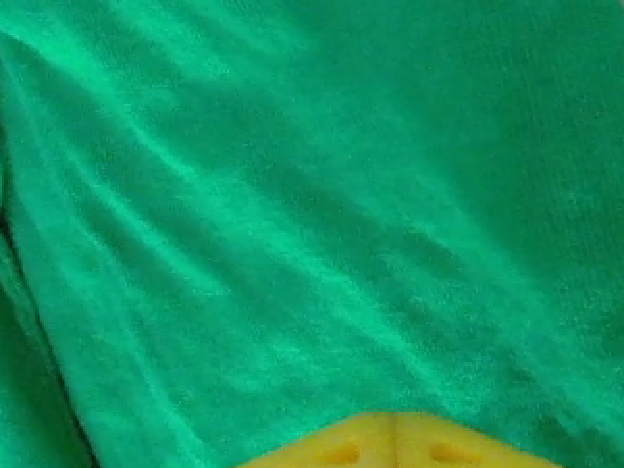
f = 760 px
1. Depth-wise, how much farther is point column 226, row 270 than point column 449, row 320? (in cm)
2.4
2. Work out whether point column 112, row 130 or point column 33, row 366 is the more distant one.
point column 33, row 366
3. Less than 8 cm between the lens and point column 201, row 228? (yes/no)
No
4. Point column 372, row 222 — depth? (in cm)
10.4
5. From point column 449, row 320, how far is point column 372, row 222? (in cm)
1.7
